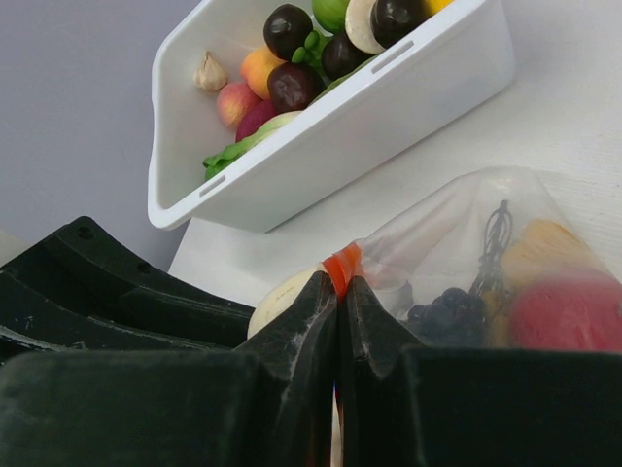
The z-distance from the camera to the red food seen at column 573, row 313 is 27.6 centimeters.
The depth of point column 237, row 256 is 59.2 centimeters.
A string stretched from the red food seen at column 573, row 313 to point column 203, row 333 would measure 24.5 centimeters.
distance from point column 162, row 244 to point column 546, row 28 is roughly 61.4 centimeters
